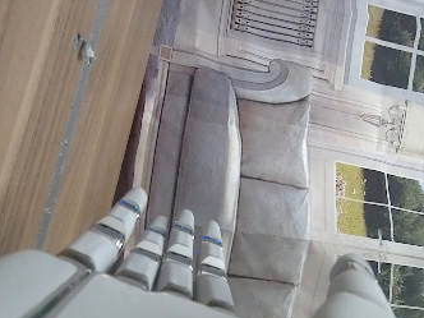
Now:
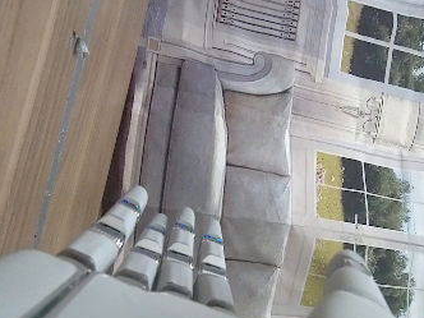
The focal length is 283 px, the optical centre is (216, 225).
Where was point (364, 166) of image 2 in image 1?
[387, 178]
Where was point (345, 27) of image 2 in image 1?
[365, 32]
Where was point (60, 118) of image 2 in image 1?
[62, 128]
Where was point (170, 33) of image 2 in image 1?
[182, 41]
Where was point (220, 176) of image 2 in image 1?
[233, 189]
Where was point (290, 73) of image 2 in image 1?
[307, 80]
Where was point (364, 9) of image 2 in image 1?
[385, 14]
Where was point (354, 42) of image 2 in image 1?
[375, 48]
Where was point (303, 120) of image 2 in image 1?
[321, 129]
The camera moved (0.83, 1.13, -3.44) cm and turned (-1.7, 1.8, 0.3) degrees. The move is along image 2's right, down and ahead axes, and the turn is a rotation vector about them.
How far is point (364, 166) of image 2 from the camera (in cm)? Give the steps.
In image 1: (387, 178)
Lens distortion: small, but non-square pixels can throw off triangulation
Depth ~ 67.7 cm
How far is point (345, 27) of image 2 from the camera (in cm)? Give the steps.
In image 1: (365, 32)
Lens distortion: small, but non-square pixels can throw off triangulation
Depth ~ 67.4 cm
